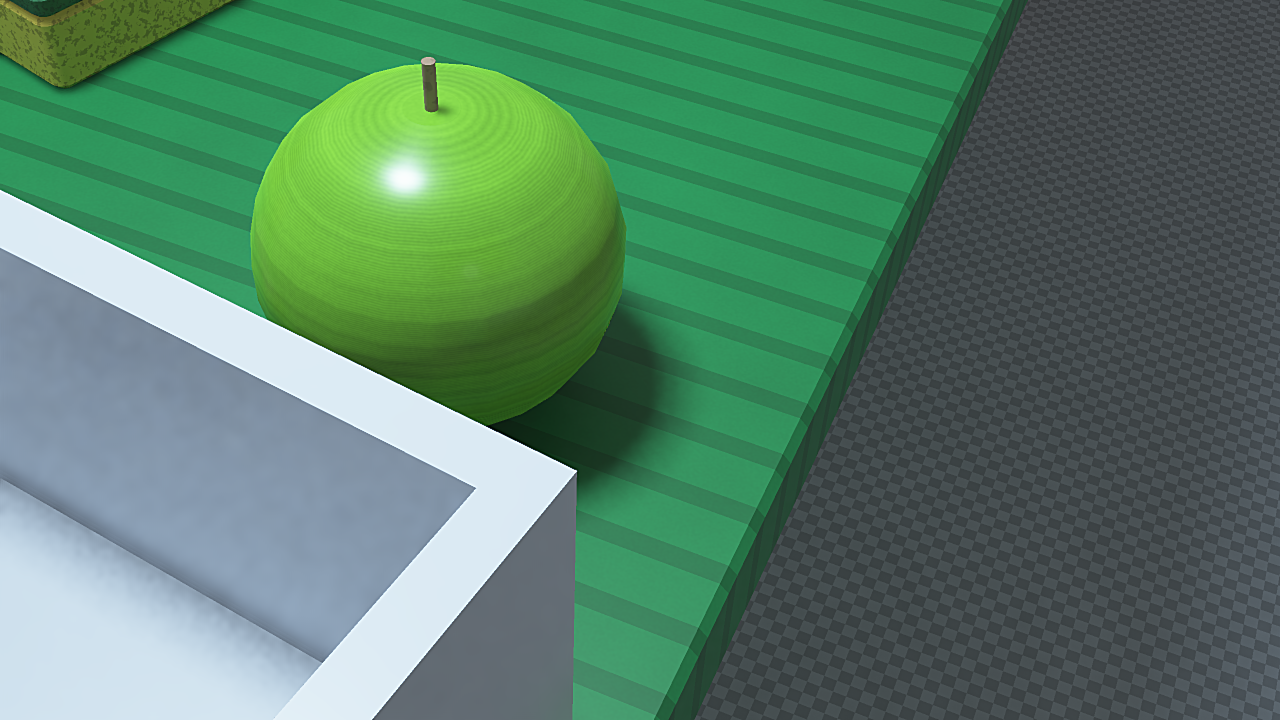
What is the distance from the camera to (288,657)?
0.26 meters

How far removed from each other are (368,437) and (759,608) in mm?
1025

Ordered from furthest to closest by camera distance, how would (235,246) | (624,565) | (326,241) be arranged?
(235,246)
(624,565)
(326,241)

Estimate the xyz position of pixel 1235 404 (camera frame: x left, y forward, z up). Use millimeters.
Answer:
(-552, 1388, -41)

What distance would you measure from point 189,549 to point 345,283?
0.05m

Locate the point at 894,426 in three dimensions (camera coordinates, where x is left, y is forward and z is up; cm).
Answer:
(-23.0, 135.1, -6.0)

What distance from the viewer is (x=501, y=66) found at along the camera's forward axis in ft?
1.30

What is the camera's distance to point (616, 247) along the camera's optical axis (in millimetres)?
285

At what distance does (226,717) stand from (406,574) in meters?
0.08

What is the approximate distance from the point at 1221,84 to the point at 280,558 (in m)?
1.71

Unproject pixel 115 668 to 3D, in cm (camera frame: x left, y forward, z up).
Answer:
(9.2, 26.1, -5.4)

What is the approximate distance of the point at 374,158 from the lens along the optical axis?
0.26 meters

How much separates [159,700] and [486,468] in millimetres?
93

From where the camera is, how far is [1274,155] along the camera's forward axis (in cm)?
165.9

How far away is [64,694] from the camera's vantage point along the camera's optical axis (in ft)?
0.84

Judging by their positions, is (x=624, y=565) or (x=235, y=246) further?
(x=235, y=246)

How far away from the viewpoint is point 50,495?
28.2 centimetres

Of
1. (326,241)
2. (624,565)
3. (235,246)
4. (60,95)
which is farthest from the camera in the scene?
(60,95)

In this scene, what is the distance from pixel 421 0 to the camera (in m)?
0.42

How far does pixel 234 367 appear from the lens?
214 mm

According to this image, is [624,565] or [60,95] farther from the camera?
[60,95]

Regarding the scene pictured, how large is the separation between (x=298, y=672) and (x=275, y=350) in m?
0.07

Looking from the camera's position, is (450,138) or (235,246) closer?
(450,138)
